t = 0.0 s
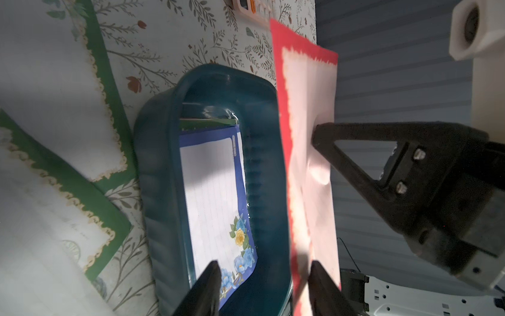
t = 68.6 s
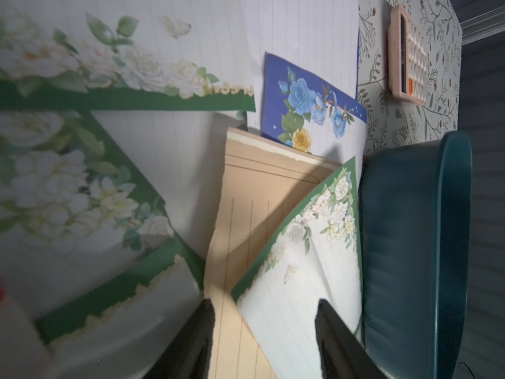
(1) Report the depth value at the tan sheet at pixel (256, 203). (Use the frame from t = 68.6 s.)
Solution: 4.6 inches
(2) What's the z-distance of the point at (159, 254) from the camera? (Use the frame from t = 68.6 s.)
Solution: 3.5 inches
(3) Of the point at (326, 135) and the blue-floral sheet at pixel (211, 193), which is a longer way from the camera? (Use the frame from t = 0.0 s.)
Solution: the blue-floral sheet at pixel (211, 193)
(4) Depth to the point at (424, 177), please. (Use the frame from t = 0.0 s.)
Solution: 4.2 inches
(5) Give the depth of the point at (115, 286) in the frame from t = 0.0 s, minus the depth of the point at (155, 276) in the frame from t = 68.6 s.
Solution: 2.5 inches
